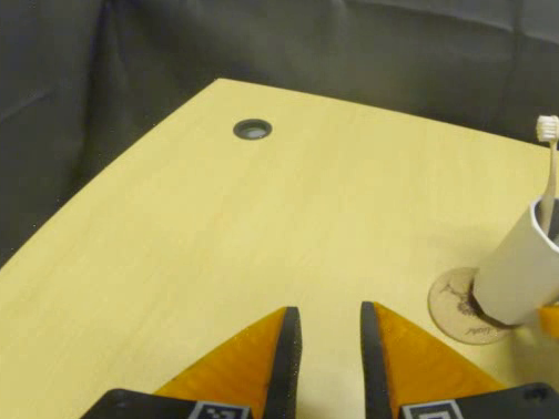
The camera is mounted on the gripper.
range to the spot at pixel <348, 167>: 445 millimetres
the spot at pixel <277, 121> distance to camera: 541 millimetres
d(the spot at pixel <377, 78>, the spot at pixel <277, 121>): 273 millimetres
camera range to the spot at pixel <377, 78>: 651 millimetres
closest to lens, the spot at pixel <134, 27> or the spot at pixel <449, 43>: The spot at pixel <449, 43>
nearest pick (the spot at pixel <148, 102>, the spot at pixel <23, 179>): The spot at pixel <23, 179>
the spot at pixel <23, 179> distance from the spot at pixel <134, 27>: 556 millimetres
